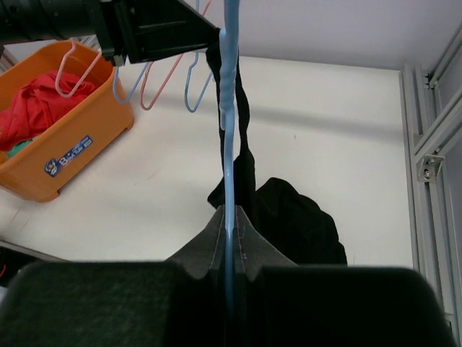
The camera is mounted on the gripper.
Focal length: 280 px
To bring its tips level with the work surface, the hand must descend 417 millimeters.
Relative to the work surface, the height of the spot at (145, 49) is 413 millimeters.
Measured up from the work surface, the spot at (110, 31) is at 436 millimeters.
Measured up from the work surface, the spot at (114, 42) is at 430 millimeters.
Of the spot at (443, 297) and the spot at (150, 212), the spot at (150, 212) is lower.
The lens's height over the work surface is 553 millimeters.
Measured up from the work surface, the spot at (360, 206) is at 0 millimeters.
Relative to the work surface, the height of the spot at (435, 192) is 31 millimeters.
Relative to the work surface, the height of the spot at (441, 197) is 26 millimeters.
